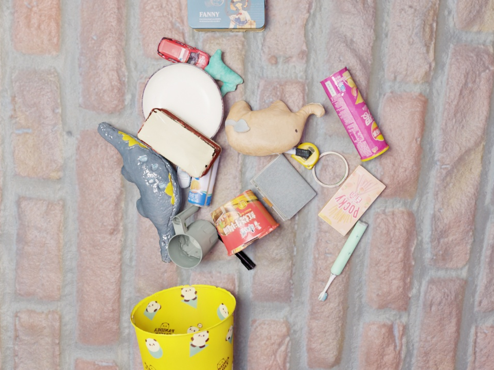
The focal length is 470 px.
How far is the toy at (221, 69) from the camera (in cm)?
107.1
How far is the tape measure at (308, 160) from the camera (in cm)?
110.3
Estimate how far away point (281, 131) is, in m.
1.025
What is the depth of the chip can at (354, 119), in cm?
107.9
